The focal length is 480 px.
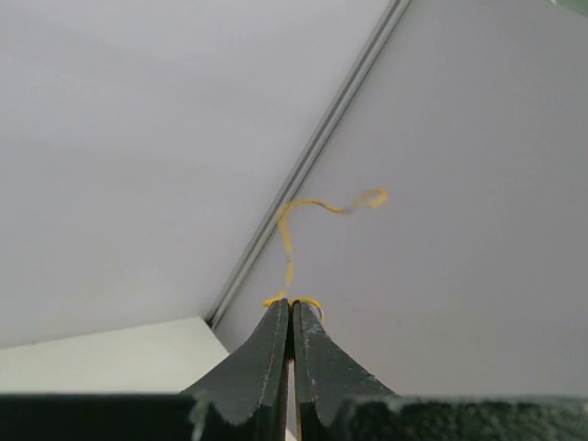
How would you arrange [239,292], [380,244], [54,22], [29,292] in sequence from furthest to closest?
[239,292]
[380,244]
[29,292]
[54,22]

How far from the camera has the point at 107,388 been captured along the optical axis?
849 millimetres

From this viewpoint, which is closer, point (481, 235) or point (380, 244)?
point (481, 235)

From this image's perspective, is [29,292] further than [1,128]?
Yes

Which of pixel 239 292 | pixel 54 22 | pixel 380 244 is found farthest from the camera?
pixel 239 292

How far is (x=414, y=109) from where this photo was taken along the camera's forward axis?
89.3 centimetres

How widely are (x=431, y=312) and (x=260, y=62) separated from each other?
1.731 feet

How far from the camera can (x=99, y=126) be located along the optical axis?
678 millimetres

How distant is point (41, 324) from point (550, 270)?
0.868 meters

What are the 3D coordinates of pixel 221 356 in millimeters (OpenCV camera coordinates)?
(-166, 313, 1077)

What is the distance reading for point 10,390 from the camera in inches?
29.53

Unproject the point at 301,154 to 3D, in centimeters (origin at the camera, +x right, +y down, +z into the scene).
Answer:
(1.7, -13.8, 103.2)

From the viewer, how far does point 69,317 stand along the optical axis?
0.875 metres

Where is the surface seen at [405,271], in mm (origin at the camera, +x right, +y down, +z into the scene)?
(210, 97, 894)

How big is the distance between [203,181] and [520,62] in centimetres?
57.1

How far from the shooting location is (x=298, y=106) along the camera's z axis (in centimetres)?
92.8

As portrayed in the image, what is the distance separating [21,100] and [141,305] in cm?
51.8

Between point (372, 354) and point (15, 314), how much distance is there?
650 mm

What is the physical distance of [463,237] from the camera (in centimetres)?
82.8

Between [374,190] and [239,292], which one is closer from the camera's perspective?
[374,190]

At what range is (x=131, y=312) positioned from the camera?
3.227ft

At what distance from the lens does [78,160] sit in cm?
68.9

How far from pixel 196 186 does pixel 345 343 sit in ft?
1.430
